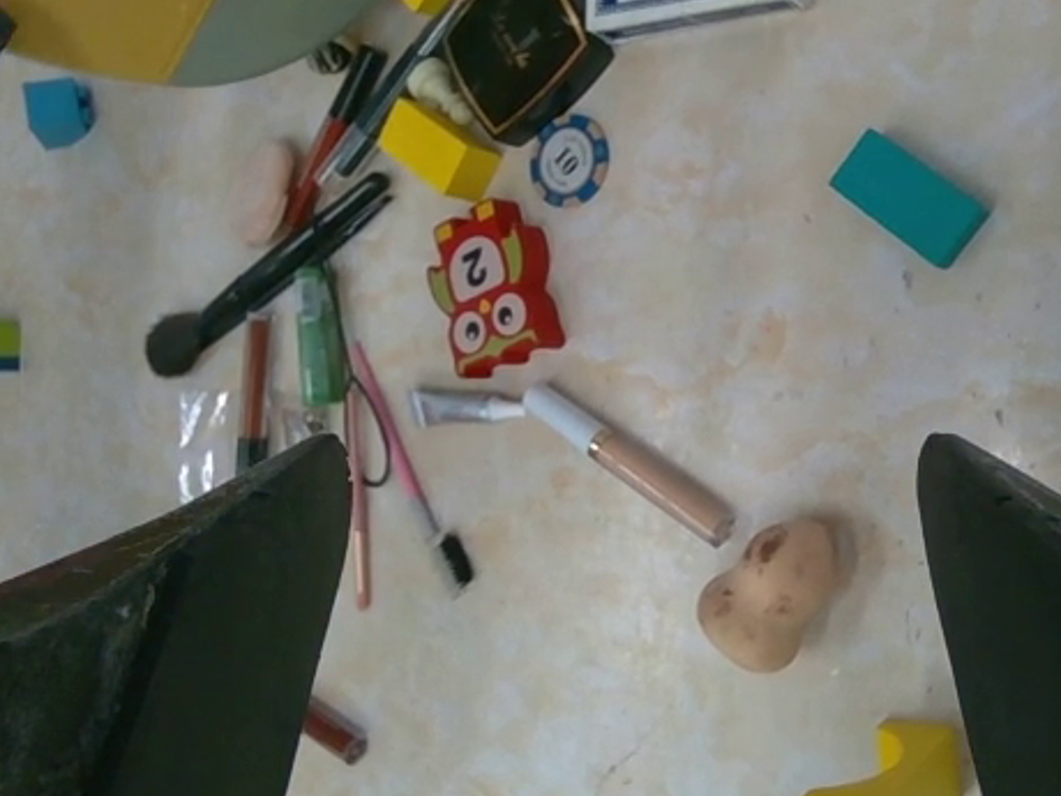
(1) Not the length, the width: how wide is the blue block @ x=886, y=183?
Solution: ~25 millimetres.
